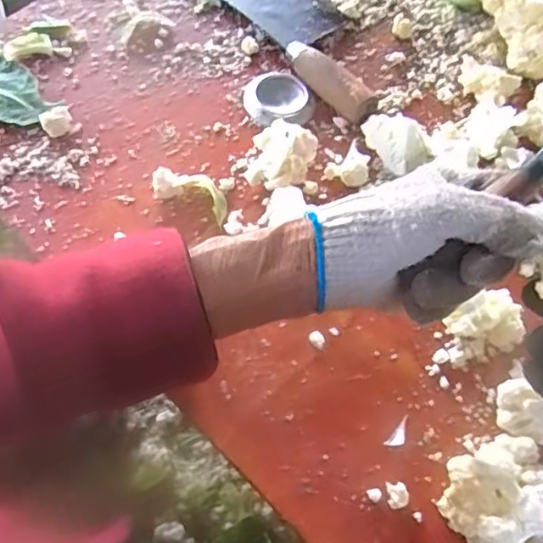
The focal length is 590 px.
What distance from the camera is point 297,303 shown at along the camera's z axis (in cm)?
33.7

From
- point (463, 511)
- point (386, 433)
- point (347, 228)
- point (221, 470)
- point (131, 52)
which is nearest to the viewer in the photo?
point (347, 228)

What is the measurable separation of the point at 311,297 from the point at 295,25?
1.056 ft

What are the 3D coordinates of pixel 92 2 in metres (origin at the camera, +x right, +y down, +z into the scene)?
(-0.174, -0.261, 0.563)

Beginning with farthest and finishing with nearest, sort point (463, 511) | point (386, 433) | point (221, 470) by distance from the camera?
point (221, 470) → point (386, 433) → point (463, 511)

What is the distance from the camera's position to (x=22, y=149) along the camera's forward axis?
476 millimetres

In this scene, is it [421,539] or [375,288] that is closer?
[375,288]

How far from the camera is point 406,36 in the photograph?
0.567 metres

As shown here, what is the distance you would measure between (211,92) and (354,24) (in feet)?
0.531

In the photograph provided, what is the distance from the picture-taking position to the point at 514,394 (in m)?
0.395

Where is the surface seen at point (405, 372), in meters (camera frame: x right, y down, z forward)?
(0.094, 0.070, 0.419)

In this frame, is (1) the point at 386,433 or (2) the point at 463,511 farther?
(1) the point at 386,433

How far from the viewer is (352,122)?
0.506 metres

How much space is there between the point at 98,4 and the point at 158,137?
0.178 metres

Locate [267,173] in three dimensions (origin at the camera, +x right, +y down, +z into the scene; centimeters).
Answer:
(-0.3, -7.7, 46.3)

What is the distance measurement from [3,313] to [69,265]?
0.140 ft

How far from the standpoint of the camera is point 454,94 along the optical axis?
21.10 inches

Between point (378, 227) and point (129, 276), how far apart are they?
135 mm

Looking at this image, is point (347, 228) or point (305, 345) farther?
point (305, 345)

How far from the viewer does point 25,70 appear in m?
0.514

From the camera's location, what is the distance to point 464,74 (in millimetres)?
539

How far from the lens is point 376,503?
14.82 inches

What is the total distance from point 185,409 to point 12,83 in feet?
1.082
